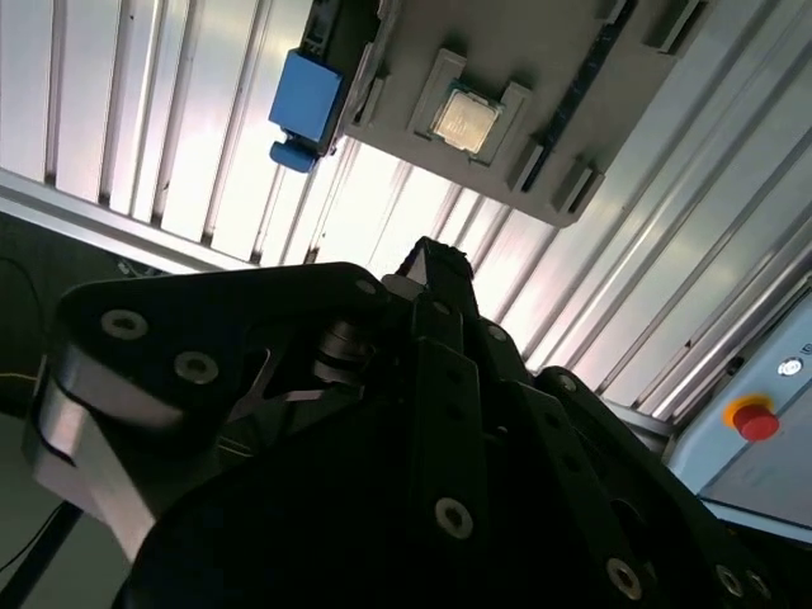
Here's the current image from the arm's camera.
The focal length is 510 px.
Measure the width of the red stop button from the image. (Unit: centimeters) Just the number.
2.9

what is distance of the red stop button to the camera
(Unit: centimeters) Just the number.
39.1

